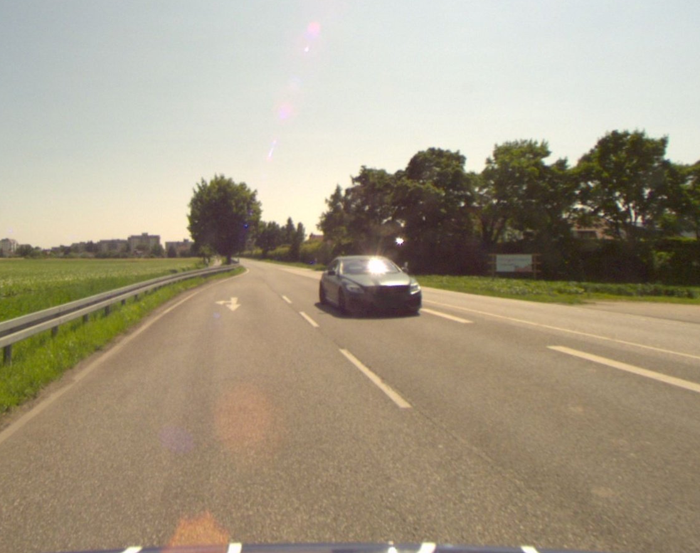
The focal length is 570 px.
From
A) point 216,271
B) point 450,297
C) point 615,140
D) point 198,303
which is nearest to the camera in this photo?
point 198,303

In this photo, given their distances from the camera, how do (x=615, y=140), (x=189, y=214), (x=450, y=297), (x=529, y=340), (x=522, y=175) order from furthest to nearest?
1. (x=189, y=214)
2. (x=615, y=140)
3. (x=522, y=175)
4. (x=450, y=297)
5. (x=529, y=340)

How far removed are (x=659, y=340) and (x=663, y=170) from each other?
53.4 meters

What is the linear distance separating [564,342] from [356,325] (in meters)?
4.02

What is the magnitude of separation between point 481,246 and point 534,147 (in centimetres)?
1130

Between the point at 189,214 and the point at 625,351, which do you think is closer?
the point at 625,351

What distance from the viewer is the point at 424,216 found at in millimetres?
53586

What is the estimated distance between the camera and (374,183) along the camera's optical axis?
5487 cm

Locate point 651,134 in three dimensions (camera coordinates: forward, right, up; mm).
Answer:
(60183, 27240, 13449)

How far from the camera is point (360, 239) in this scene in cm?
6210

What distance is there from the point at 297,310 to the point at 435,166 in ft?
163

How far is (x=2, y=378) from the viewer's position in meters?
6.51

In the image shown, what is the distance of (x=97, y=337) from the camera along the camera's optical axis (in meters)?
9.46

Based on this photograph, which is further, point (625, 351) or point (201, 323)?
point (201, 323)

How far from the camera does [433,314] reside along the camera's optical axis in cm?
1501

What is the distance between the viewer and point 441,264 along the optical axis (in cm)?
5986

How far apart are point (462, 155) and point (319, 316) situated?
47.0 metres

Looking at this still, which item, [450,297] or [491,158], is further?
[491,158]

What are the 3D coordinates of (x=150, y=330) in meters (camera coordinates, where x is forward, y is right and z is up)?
(12.23, -4.52, -1.22)

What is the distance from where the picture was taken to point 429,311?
15.7 m

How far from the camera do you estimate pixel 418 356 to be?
9288 millimetres

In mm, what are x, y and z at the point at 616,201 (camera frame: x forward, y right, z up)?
(65321, 26287, 7845)

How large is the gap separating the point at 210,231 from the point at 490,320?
181 feet
